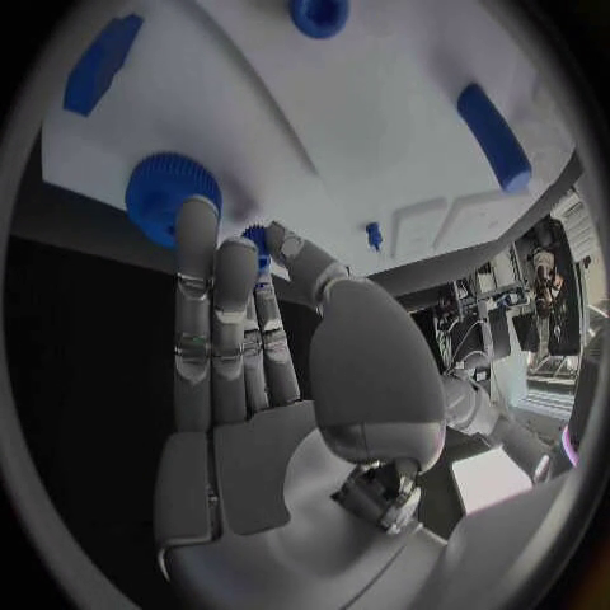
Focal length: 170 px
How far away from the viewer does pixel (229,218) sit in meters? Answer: 0.118 metres
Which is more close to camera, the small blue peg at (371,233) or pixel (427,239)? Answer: the small blue peg at (371,233)
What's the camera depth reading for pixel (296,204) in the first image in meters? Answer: 0.117 metres
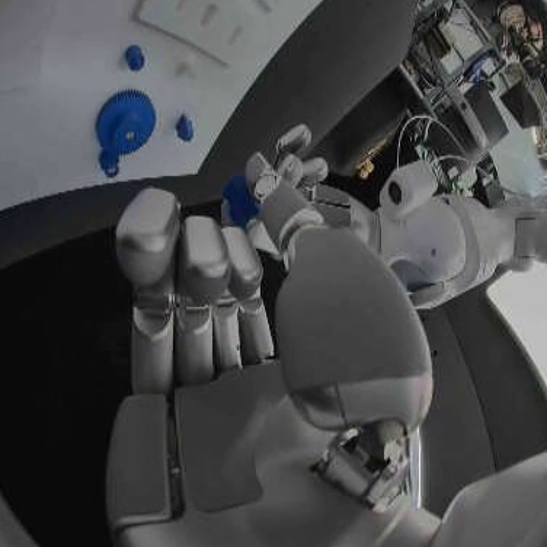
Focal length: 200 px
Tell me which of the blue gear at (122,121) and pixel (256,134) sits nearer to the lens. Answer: the blue gear at (122,121)
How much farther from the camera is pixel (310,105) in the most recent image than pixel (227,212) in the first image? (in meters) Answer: 0.240 metres
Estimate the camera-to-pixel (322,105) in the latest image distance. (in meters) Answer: 0.378 metres
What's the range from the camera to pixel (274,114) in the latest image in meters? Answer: 0.309 metres
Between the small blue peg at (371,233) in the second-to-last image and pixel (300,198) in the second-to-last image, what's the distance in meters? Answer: 0.075 metres
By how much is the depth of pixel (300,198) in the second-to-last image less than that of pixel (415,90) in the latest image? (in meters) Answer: 0.574 metres
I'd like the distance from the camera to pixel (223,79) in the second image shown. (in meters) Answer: 0.177 metres
